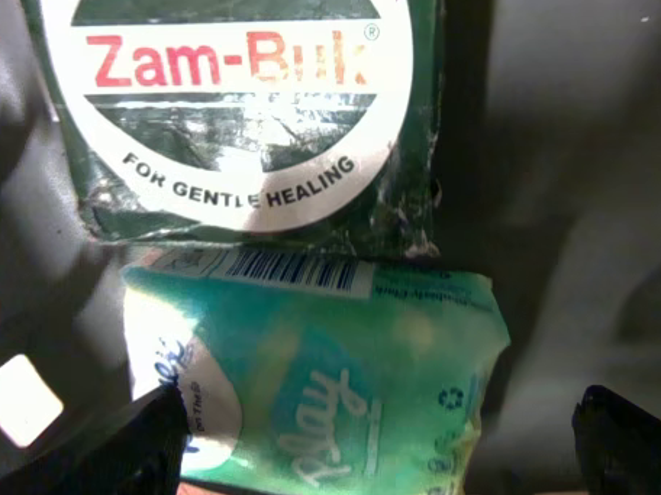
Input: Looking at this photo, what's the depth of the point at column 531, row 128?
A) 1.8 in
B) 3.4 in
C) 6.4 in
Output: B
Input: What's the straight distance from the point at column 531, row 128 over to the point at column 41, row 197?
A) 16.7 in
B) 4.4 in
C) 8.5 in
Output: B
Input: Which has more distance from the camera: the point at column 41, row 197 or the point at column 363, row 175?
A) the point at column 363, row 175
B) the point at column 41, row 197
Output: B
Input: Does the point at column 234, row 255 lie farther from the camera than the point at column 21, row 324?
A) No
B) Yes
Output: A
Input: How far does the point at column 163, row 335 lie from the point of view of this shot?
A) 27.2 in
B) 7.2 in
C) 3.7 in
D) 14.0 in
Output: C
Input: What is the depth value of the point at column 138, row 391?
A) 2.8 in
B) 6.0 in
C) 1.9 in
D) 4.1 in
Output: D
